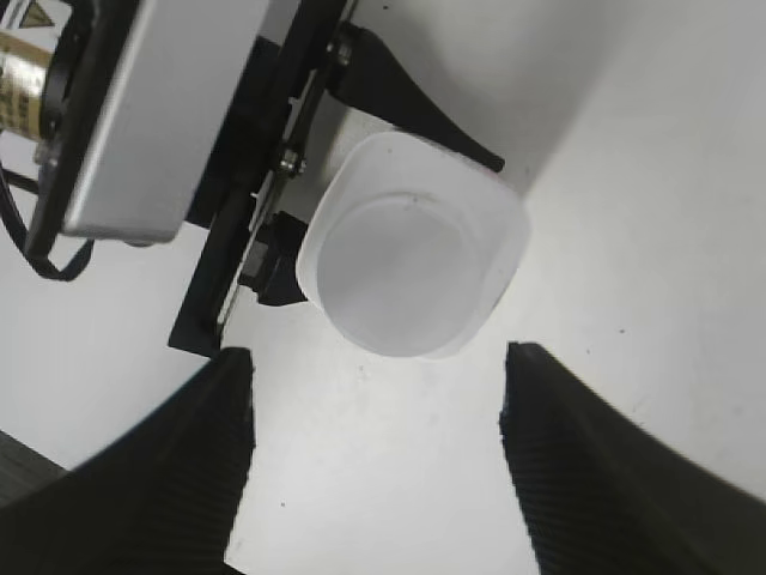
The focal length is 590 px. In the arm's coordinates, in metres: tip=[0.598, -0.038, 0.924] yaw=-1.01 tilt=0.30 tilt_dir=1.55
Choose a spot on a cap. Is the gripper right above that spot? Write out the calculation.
Cap: pixel (395, 270)
Spot straight below the gripper: (396, 358)
Error right in the image ≈ -0.001 m
Error up in the image ≈ 0.021 m
Image right, in the arm's axes = (cos(yaw), sin(yaw)) = (cos(-1.01), sin(-1.01)) = (0.532, -0.847)
Image up, in the arm's axes = (-sin(yaw), cos(yaw)) = (0.847, 0.532)
Move = error right × image right + error up × image up = -0.001 × (0.532, -0.847) + 0.021 × (0.847, 0.532) = (0.017, 0.012) m
New position = tip + move = (0.598, -0.038) + (0.017, 0.012) = (0.615, -0.026) m
Distance to move = √(0.017² + 0.012²) = 0.021 m
Lined up (within 0.02 m)? 0.021 ≥ 0.02, so no
